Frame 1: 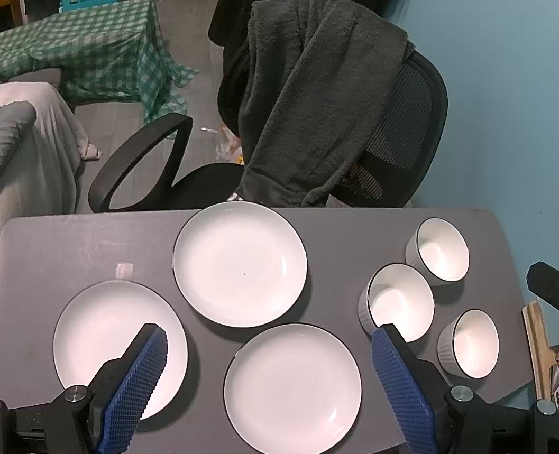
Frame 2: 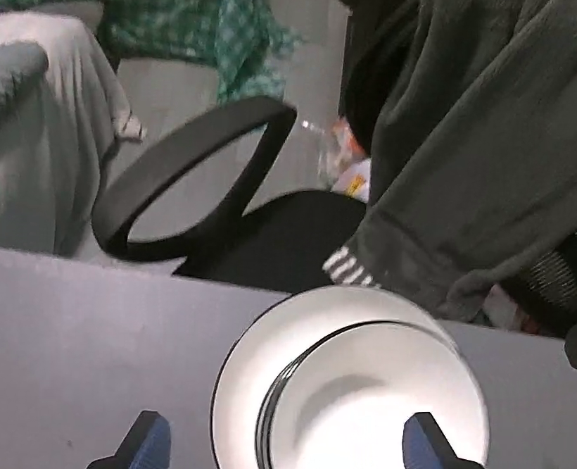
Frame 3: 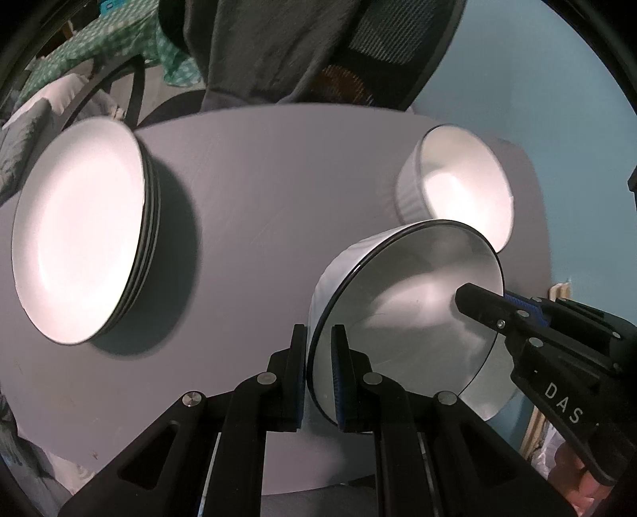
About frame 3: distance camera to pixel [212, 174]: 0.165 metres
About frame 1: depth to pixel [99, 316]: 0.342 metres
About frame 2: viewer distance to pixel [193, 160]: 0.437 metres
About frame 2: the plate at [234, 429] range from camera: 0.228 metres
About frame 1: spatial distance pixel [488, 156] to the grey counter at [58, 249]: 0.833 metres
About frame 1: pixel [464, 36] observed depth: 0.594 metres
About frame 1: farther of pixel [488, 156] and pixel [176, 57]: pixel [176, 57]
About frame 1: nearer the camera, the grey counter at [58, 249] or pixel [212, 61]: the grey counter at [58, 249]
